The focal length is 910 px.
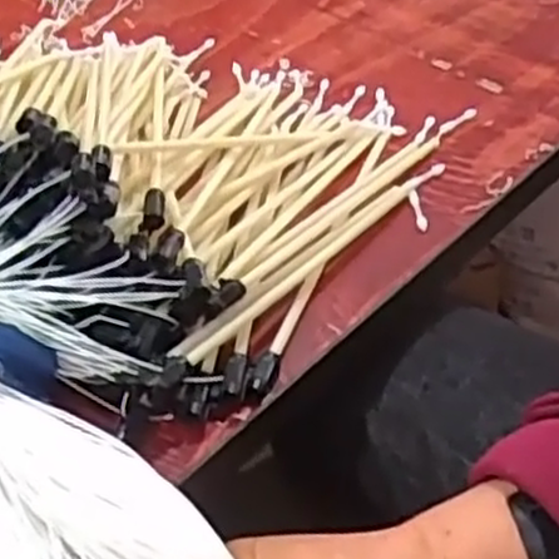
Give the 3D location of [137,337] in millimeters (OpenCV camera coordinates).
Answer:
(-63, 26, 404)

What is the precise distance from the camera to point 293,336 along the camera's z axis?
44.4 cm

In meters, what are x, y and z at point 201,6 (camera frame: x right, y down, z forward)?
(-0.057, -0.199, 0.658)

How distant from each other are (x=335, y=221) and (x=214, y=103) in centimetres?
14.1

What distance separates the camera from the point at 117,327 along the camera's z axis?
1.351ft

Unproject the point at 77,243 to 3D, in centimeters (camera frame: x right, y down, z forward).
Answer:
(-9.1, -1.6, 40.7)

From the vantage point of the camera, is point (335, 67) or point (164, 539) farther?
point (335, 67)

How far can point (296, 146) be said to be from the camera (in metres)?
0.51

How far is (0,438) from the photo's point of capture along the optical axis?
359mm

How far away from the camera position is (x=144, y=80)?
53.9 centimetres

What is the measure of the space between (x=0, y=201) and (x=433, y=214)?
8.98 inches

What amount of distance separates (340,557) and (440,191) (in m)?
0.23

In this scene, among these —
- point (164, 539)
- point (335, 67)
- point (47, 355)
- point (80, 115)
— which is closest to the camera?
point (164, 539)

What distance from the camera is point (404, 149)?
0.53m

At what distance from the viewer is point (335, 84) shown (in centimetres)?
58.2

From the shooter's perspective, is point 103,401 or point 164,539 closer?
point 164,539

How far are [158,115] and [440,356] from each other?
0.694 ft

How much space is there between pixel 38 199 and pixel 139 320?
7.0cm

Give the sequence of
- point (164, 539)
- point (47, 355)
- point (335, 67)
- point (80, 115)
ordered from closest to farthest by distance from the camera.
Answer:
point (164, 539)
point (47, 355)
point (80, 115)
point (335, 67)

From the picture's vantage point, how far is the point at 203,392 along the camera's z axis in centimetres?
40.9

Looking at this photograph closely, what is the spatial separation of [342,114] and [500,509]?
0.897 ft

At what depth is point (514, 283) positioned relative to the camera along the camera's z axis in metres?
1.14

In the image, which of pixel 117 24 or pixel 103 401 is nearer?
pixel 103 401
